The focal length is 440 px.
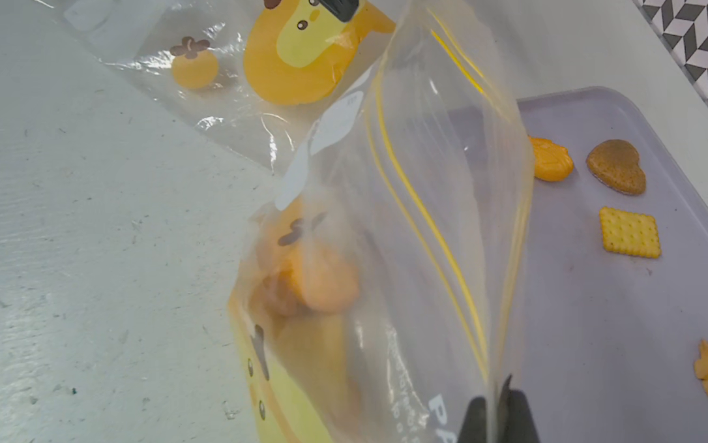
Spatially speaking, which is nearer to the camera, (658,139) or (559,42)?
(658,139)

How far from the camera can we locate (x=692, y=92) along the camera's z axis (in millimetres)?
420

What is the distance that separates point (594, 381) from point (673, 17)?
1.415 feet

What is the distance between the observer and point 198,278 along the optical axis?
28.0 cm

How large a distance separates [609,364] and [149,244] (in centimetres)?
29.8

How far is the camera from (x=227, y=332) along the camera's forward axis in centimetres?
26.7

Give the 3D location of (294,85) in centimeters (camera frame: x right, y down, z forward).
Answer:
(-3.4, -7.8, 27.5)

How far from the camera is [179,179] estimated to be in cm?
30.7

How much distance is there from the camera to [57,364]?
0.844ft

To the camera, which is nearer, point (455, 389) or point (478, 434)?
point (478, 434)

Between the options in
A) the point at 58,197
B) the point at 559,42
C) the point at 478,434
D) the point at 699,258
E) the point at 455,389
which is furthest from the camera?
the point at 559,42

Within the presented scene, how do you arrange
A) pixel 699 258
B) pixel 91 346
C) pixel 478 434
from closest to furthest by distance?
pixel 478 434
pixel 91 346
pixel 699 258

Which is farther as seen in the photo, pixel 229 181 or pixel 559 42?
pixel 559 42

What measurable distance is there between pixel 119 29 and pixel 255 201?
16.2 cm

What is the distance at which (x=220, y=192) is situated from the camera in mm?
305

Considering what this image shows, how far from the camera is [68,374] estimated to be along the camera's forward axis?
255 mm

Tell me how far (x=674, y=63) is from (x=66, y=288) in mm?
590

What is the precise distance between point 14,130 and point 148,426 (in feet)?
0.615

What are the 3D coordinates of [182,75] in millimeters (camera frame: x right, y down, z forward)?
(-115, -97, 335)

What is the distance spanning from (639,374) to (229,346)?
0.263 meters

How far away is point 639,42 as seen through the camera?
0.453 metres

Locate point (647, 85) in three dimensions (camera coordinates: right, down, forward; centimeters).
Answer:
(32.5, -13.9, 41.8)

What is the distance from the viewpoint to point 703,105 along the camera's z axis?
41.2cm
